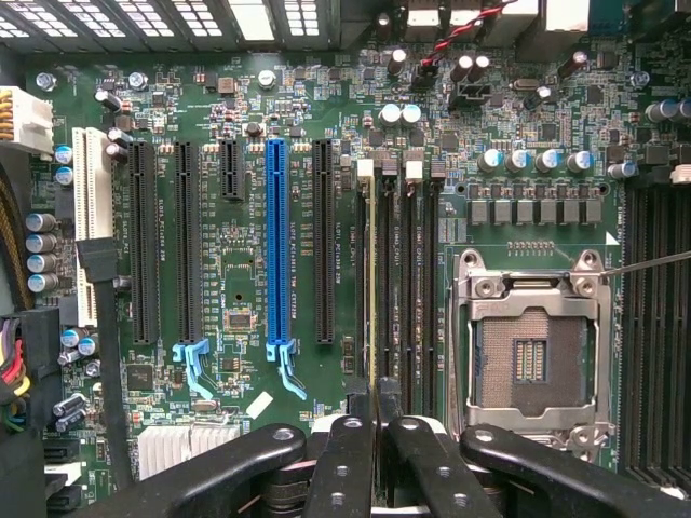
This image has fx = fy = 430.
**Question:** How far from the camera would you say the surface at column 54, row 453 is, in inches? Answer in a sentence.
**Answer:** Relative to the camera, the surface at column 54, row 453 sits at a depth of 7.8 in.

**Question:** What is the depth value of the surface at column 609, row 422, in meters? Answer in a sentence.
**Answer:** In camera coordinates, the surface at column 609, row 422 has a depth of 0.201 m.

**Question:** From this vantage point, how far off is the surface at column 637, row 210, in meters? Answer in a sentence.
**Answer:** The surface at column 637, row 210 has a depth from the camera of 0.198 m.

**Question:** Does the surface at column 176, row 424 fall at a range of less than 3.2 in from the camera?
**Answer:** No.

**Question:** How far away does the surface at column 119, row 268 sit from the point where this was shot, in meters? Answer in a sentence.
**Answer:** The surface at column 119, row 268 is at a depth of 0.198 m.

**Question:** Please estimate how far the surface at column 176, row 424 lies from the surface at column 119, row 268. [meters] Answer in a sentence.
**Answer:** In the real scene, the surface at column 176, row 424 and the surface at column 119, row 268 are separated by 0.079 m, point to point.

